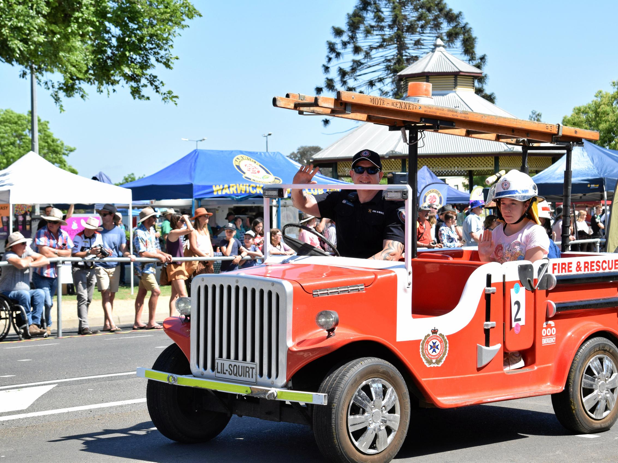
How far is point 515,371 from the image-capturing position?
585 centimetres

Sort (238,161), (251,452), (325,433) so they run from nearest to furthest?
(325,433), (251,452), (238,161)

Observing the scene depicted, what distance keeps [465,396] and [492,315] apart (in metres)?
0.60

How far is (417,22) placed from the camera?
5157 centimetres

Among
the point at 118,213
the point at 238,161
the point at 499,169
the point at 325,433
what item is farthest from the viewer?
the point at 499,169

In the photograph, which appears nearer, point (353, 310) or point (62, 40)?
point (353, 310)

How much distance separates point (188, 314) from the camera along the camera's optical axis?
218 inches

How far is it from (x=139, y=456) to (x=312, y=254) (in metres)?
1.85

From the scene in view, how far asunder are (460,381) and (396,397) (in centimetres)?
64

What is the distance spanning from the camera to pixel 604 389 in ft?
20.3

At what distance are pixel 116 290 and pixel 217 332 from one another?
8.54 meters

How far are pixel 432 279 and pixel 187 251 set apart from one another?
8.17 metres

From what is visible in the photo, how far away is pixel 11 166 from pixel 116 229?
5.89 m

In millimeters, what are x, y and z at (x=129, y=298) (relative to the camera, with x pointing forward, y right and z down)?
(17841, -3915, 1459)

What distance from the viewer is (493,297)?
18.7ft

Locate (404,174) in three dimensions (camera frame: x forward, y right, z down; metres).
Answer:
(7.27, 0.85, -0.51)

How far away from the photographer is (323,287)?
5.04m

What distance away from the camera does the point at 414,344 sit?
5303 mm

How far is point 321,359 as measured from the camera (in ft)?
17.1

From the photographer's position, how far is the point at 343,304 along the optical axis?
5.08 meters

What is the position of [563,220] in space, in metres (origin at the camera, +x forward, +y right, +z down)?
(7.25, 2.26, -0.10)

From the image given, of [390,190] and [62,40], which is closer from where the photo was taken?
[390,190]

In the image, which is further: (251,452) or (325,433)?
(251,452)
